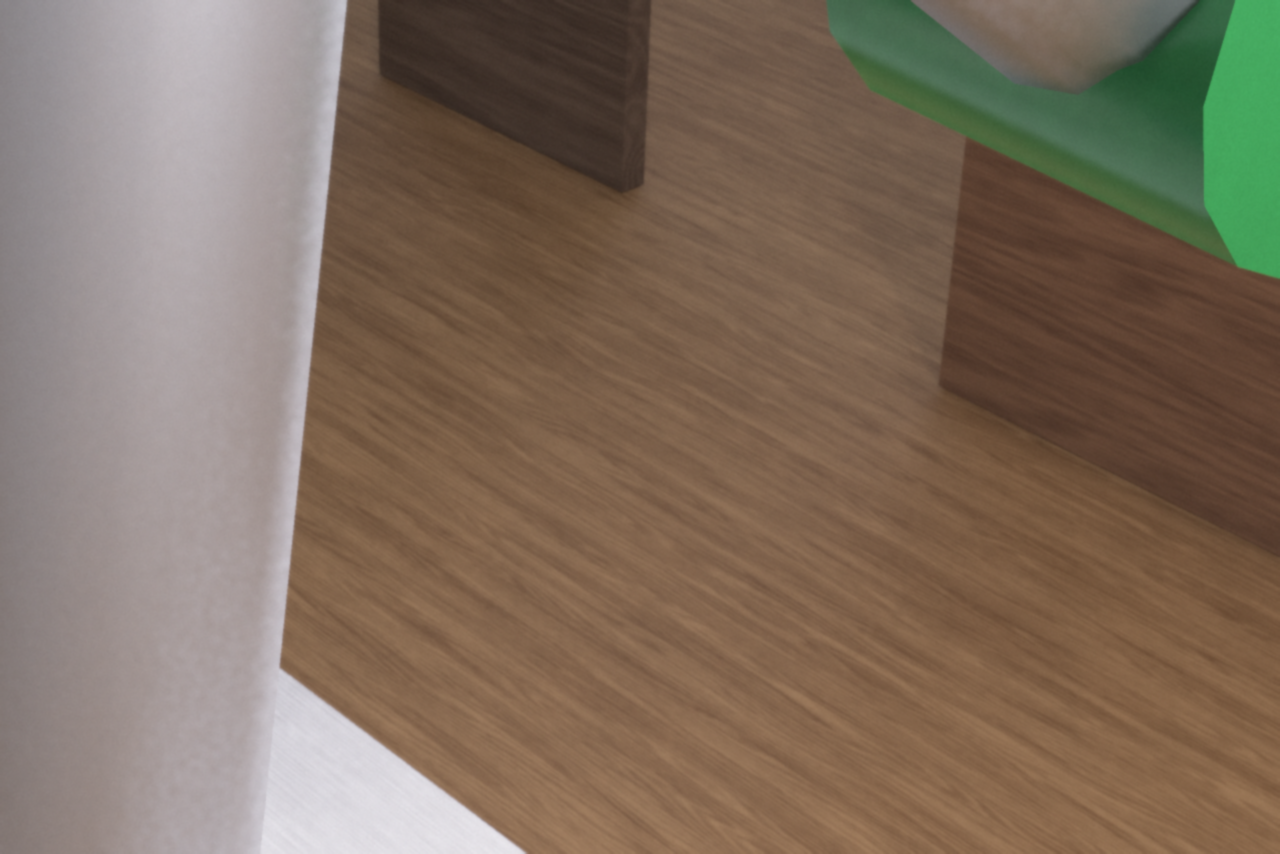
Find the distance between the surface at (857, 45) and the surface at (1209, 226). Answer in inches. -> 3.5
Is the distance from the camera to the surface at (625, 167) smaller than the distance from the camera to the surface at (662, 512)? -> no
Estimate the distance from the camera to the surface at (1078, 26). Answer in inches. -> 16.5
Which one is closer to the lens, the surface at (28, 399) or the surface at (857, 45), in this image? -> surface at (28, 399)
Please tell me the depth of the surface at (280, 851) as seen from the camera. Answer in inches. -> 28.4
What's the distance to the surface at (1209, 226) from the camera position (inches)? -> 17.6
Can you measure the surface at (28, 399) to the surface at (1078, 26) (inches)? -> 8.9
